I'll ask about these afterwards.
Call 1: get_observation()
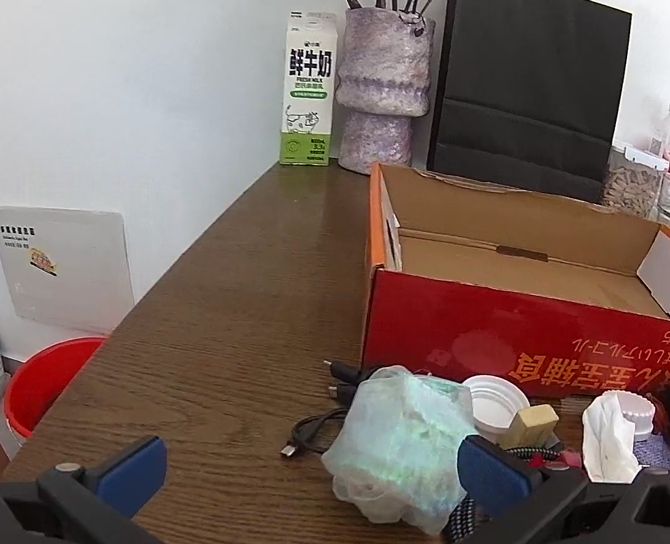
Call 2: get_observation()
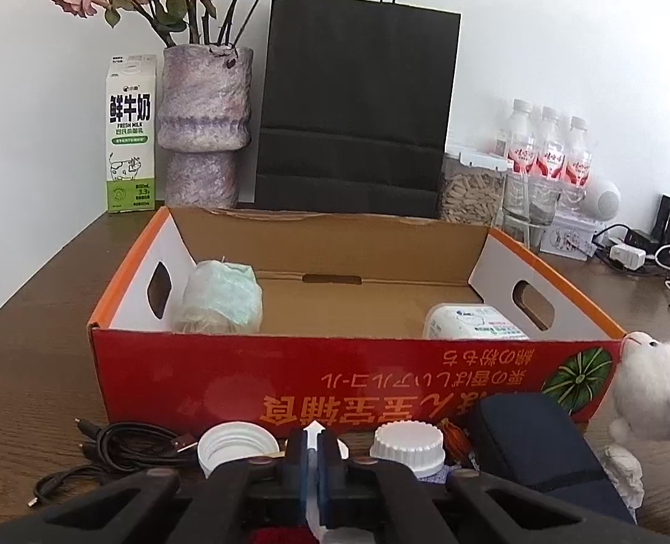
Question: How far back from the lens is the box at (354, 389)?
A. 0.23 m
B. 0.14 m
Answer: A

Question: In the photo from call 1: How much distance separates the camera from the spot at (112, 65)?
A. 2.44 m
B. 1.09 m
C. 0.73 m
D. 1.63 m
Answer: C

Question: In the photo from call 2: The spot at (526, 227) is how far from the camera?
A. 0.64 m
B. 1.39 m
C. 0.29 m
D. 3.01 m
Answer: A

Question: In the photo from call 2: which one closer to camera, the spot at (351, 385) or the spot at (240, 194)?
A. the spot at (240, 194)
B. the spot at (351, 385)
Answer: B

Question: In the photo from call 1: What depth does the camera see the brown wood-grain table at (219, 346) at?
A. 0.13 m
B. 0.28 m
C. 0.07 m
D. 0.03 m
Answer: B

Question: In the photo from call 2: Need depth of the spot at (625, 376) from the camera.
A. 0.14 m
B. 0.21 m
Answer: B

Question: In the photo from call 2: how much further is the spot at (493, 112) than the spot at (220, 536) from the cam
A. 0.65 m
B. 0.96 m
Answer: A

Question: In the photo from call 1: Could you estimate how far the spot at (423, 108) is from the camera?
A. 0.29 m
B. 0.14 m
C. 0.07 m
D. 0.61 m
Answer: D

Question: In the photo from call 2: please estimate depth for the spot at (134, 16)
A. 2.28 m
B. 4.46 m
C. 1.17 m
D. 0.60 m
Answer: D

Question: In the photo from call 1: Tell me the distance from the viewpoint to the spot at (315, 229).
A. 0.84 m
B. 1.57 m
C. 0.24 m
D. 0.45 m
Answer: D

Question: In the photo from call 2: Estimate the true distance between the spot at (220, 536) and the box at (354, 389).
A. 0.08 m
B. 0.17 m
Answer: B

